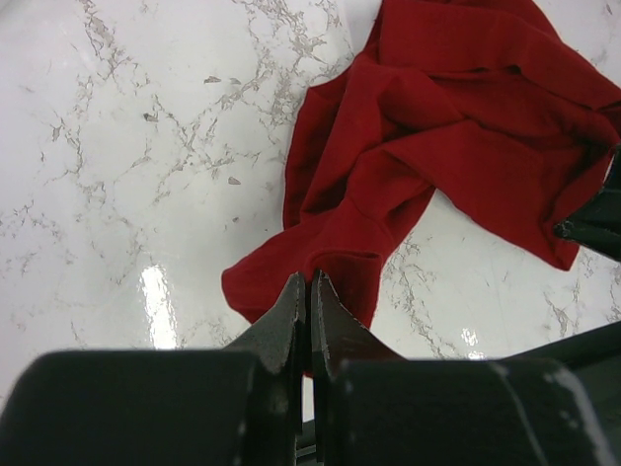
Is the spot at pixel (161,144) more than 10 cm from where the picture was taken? Yes
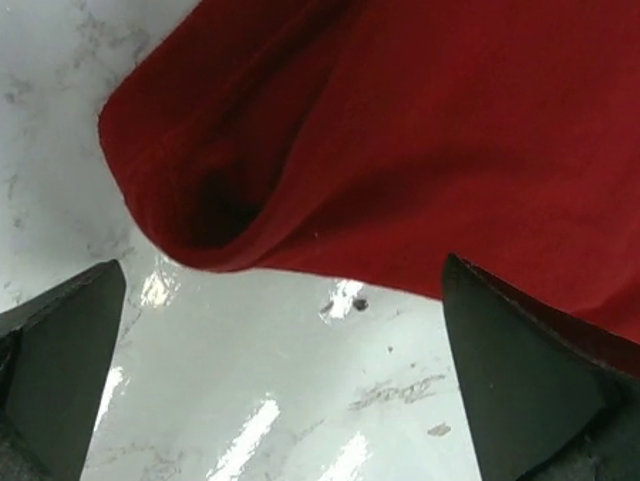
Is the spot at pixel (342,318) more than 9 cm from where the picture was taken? Yes
